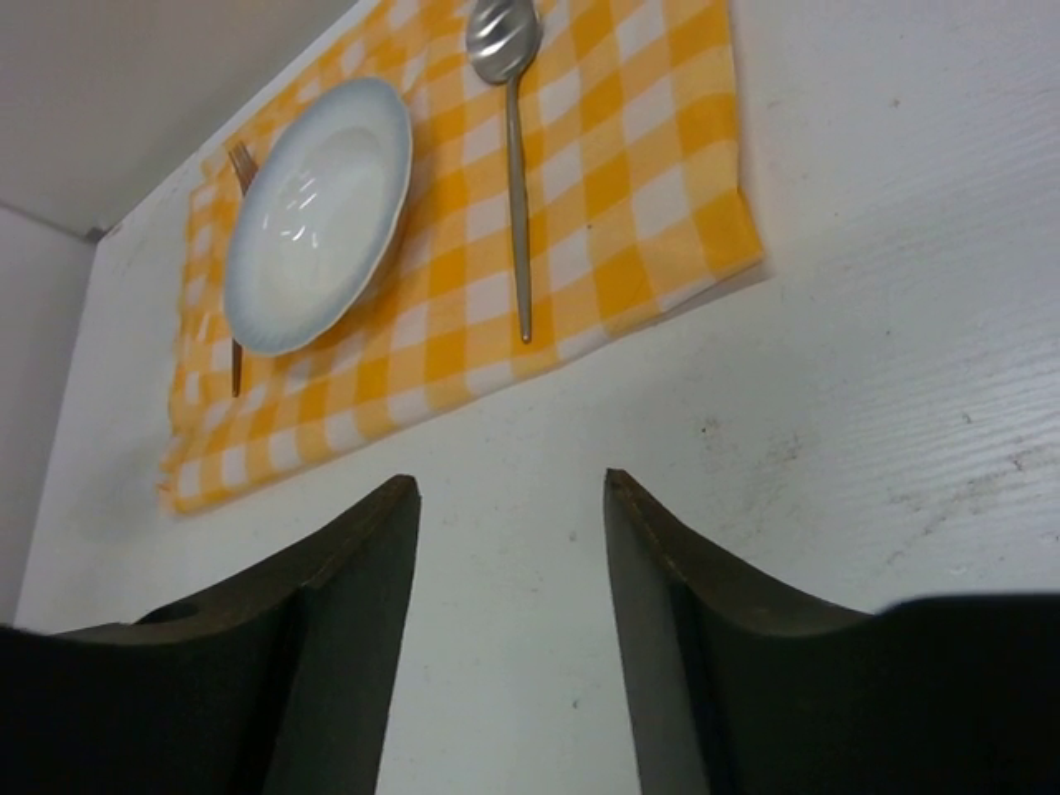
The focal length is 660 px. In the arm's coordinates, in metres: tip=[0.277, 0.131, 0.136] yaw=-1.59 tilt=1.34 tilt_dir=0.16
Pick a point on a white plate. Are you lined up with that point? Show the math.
White plate: pixel (315, 232)
Going straight down, the gripper lands at: (714, 553)
Error right in the picture ≈ -0.235 m
Error up in the picture ≈ 0.234 m
Picture right, in the arm's axes = (cos(yaw), sin(yaw)) = (cos(-1.59), sin(-1.59)) = (-0.019, -1.000)
Picture up, in the arm's axes = (-sin(yaw), cos(yaw)) = (1.000, -0.019)
Move = error right × picture right + error up × picture up = -0.235 × (-0.019, -1.000) + 0.234 × (1.000, -0.019) = (0.238, 0.231) m
Goal = tip + move = (0.277, 0.131) + (0.238, 0.231) = (0.515, 0.362) m
Distance to move = √(0.238² + 0.231²) = 0.332 m
Lined up (within 0.02 m)? 0.332 ≥ 0.02, so no
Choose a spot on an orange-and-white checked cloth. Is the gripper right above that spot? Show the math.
Orange-and-white checked cloth: pixel (631, 133)
Going straight down, the gripper lands at: (714, 553)
Error right in the picture ≈ -0.003 m
Error up in the picture ≈ 0.179 m
Picture right, in the arm's axes = (cos(yaw), sin(yaw)) = (cos(-1.59), sin(-1.59)) = (-0.019, -1.000)
Picture up, in the arm's axes = (-sin(yaw), cos(yaw)) = (1.000, -0.019)
Move = error right × picture right + error up × picture up = -0.003 × (-0.019, -1.000) + 0.179 × (1.000, -0.019) = (0.179, 0.000) m
Goal = tip + move = (0.277, 0.131) + (0.179, 0.000) = (0.456, 0.131) m
Distance to move = √(0.179² + 0.000²) = 0.179 m
Lined up (within 0.02 m)? 0.179 ≥ 0.02, so no
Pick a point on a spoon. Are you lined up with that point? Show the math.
Spoon: pixel (502, 40)
Going straight down, the gripper lands at: (714, 553)
Error right in the picture ≈ -0.068 m
Error up in the picture ≈ 0.278 m
Picture right, in the arm's axes = (cos(yaw), sin(yaw)) = (cos(-1.59), sin(-1.59)) = (-0.019, -1.000)
Picture up, in the arm's axes = (-sin(yaw), cos(yaw)) = (1.000, -0.019)
Move = error right × picture right + error up × picture up = -0.068 × (-0.019, -1.000) + 0.278 × (1.000, -0.019) = (0.279, 0.063) m
Goal = tip + move = (0.277, 0.131) + (0.279, 0.063) = (0.556, 0.194) m
Distance to move = √(0.279² + 0.063²) = 0.286 m
Lined up (within 0.02 m)? 0.286 ≥ 0.02, so no
